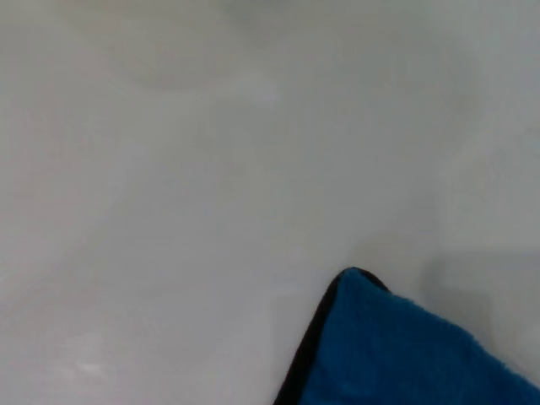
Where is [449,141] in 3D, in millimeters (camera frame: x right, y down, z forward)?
(74, -27, 219)

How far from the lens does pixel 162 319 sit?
0.211 meters

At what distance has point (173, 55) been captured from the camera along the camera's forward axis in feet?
0.723

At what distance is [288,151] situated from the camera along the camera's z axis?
0.218 m

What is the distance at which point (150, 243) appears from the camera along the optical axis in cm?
21.4

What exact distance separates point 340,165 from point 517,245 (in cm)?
8.1

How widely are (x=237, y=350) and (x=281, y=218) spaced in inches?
2.26

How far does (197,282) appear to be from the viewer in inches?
8.37

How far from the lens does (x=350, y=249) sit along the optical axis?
21.4cm

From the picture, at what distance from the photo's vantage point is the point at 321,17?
0.222 m

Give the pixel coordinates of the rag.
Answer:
[406,355]

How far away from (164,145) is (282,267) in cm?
7.2

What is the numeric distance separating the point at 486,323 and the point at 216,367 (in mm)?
112

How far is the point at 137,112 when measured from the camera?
0.719ft

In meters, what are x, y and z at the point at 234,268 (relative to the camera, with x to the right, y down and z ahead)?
(-0.017, 0.027, 0.213)
